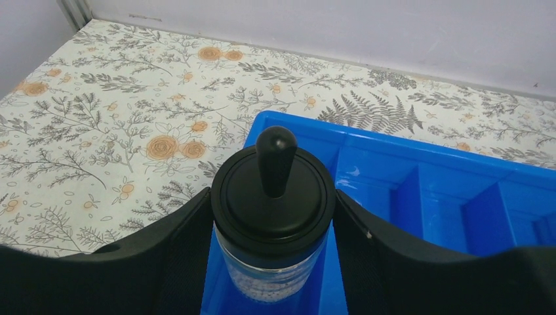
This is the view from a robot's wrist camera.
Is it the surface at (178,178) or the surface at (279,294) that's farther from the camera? the surface at (178,178)
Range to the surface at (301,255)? approximately 12.5 cm
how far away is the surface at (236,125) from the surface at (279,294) approximately 25.9 cm
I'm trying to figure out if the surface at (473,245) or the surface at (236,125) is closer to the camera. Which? the surface at (473,245)
